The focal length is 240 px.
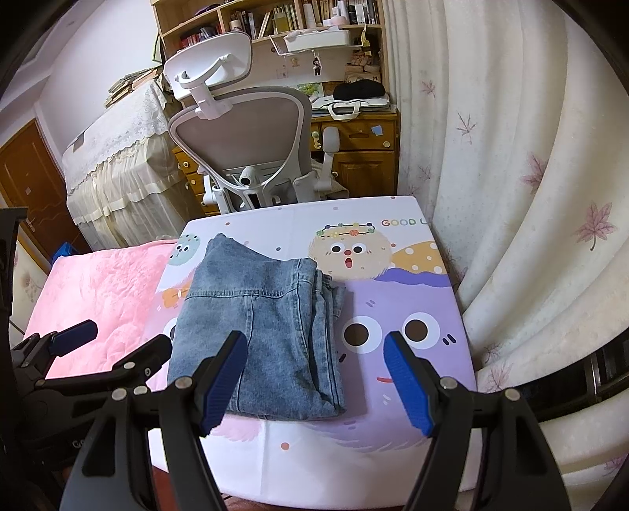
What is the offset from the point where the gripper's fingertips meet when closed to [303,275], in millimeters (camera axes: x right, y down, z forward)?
(-19, -29, 243)

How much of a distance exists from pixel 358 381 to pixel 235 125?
0.73m

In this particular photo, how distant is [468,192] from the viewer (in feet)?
1.38

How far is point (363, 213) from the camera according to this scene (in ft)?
1.85

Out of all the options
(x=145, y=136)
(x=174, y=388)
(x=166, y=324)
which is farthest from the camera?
(x=145, y=136)

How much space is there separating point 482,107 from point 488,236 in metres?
0.23

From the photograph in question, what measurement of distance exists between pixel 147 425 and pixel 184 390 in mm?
28

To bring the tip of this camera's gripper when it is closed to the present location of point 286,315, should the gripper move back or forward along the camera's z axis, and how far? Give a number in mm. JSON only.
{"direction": "forward", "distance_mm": 224}

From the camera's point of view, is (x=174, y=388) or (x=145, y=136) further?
(x=145, y=136)

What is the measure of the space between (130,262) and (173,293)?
1.800 ft

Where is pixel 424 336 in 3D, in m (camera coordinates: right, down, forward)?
(0.180, 0.108, 0.357)

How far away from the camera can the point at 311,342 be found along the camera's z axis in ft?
1.07

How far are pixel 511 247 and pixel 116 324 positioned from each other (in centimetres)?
106.2

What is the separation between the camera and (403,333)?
36.7cm

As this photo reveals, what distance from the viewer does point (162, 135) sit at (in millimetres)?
1040

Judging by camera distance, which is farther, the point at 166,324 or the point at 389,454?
the point at 166,324

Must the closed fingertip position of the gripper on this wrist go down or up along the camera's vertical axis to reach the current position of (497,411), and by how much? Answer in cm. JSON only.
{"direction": "down", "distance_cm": 1.8}

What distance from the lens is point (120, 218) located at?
130.4cm

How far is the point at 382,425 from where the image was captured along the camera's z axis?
11.17 inches

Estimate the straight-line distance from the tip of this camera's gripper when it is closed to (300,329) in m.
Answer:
0.20

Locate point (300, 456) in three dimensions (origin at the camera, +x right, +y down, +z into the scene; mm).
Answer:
(-21, 267, 271)

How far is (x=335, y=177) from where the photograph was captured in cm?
114.5

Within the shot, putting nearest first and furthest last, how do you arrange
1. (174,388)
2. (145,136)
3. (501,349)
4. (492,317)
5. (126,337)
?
(174,388)
(492,317)
(501,349)
(126,337)
(145,136)

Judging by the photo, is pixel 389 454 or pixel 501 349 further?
pixel 501 349

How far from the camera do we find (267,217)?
1.997ft

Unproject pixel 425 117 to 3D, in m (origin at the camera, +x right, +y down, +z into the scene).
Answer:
(0.384, -0.533, 0.647)

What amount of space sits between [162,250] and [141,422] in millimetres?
903
